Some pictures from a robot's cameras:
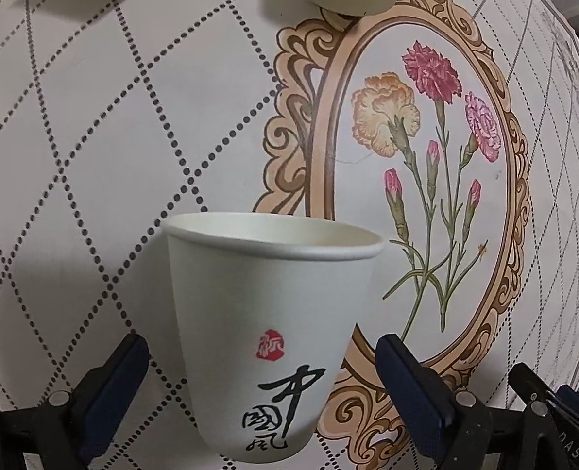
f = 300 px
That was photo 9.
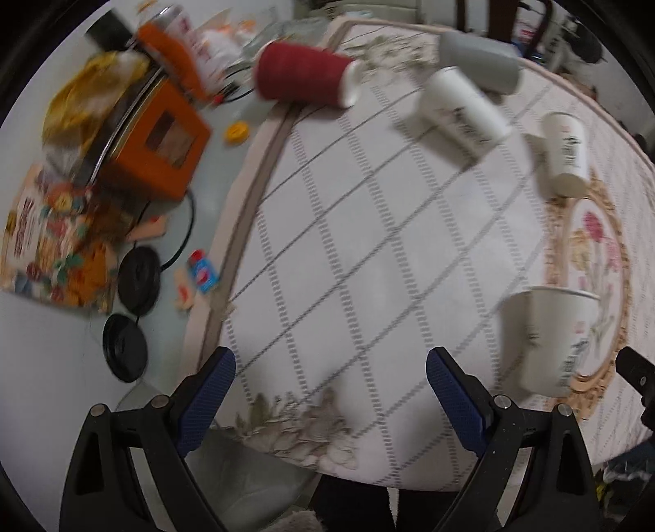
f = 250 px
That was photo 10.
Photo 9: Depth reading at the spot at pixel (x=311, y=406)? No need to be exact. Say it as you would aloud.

Nine centimetres.

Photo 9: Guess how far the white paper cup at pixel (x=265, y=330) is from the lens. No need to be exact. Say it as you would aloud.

Seven centimetres.

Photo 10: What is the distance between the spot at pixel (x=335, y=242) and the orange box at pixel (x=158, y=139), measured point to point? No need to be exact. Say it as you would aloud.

Twenty-three centimetres.

